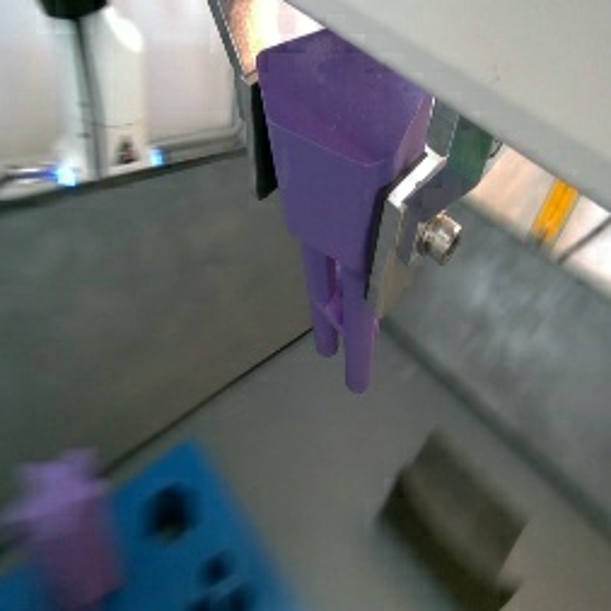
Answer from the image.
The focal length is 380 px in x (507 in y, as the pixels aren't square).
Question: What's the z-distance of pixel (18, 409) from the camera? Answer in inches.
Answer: roughly 13.2 inches

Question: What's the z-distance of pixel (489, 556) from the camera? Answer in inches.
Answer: roughly 16.2 inches

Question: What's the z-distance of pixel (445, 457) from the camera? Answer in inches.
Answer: roughly 17.8 inches

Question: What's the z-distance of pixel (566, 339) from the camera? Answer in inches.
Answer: roughly 21.0 inches

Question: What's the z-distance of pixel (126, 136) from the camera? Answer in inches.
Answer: roughly 21.7 inches

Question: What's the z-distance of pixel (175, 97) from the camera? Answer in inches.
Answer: roughly 37.5 inches

